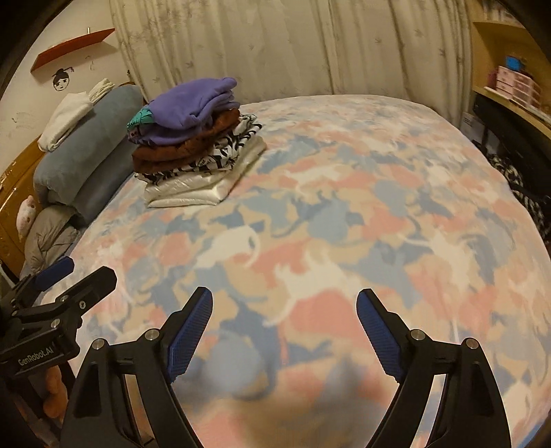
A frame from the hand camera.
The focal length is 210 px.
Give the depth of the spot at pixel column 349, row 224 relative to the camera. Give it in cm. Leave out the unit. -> 54.5
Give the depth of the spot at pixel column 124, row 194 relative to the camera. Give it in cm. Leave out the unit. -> 96.7
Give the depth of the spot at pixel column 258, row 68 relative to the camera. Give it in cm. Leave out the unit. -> 120.6
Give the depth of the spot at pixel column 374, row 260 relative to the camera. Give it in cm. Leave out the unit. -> 46.1
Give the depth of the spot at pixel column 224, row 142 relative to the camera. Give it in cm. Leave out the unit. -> 68.3
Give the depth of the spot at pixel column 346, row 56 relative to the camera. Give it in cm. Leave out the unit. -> 105.4
